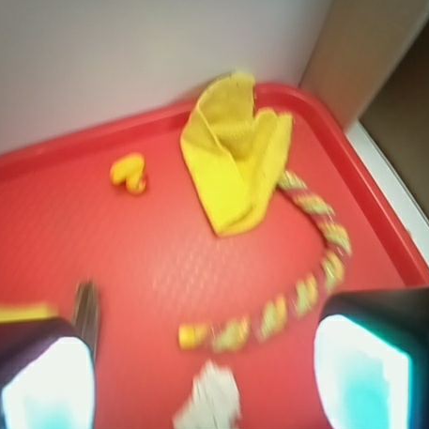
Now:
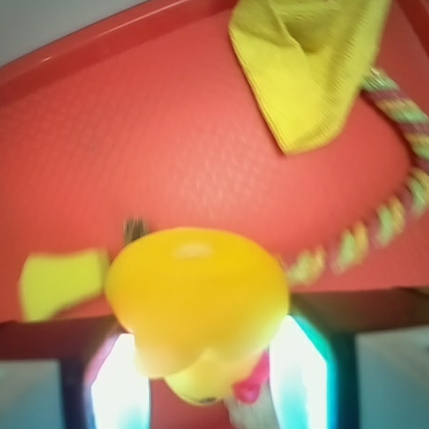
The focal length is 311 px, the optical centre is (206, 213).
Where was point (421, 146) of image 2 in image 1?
[328, 232]
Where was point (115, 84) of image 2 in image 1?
[89, 175]
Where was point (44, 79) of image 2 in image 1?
[33, 167]
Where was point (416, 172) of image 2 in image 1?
[327, 253]
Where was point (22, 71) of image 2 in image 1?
[16, 159]
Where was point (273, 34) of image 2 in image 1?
[210, 145]
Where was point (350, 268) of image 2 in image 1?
[272, 334]
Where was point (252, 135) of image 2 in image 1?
[193, 219]
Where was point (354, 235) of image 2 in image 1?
[275, 305]
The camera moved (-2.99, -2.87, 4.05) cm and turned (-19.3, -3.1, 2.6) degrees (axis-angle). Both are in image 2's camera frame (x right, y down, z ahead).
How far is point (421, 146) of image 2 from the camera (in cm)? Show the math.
Same point in image 1: (328, 232)
Lens distortion: too large to triangulate
Depth ~ 20.0 cm
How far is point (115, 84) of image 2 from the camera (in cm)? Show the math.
Same point in image 1: (89, 175)
Lens distortion: small
Without the rotation = (89, 175) rotated by (19.3, 3.1, -2.6) degrees = (93, 67)
Disparity in x = 93 - 115 = -22 px
Pixels from centre = 93 - 206 = -113 px
Depth = (focal length * move right - pixels from centre * move ahead) / disparity = (311 * (-2.99) - (-113) * 4.05) / (-22) = (-929.89 - (-457.65)) / (-22) = -472.24 / (-22) = 21.5 cm
